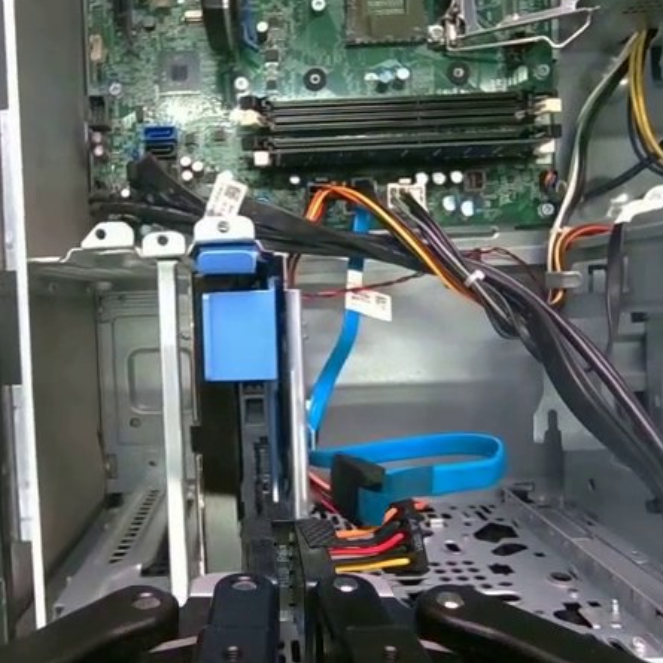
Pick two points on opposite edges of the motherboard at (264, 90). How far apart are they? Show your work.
Actual size ~ 24.2 cm
Edges: (90, 90), (552, 90)
Size in pixels = 552 - 90 = 462 px
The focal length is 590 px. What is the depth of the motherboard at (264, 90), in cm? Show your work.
Distance from the camera = focal length * actual size / size in pixels = 590 * 24.2 / 462 = 30.9 cm
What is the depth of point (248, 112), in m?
0.294
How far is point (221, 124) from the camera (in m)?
0.311
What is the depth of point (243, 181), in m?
0.311
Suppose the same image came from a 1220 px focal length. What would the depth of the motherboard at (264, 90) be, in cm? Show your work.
Distance from the camera = focal length * actual size / size in pixels = 1220 * 24.2 / 462 = 63.9 cm
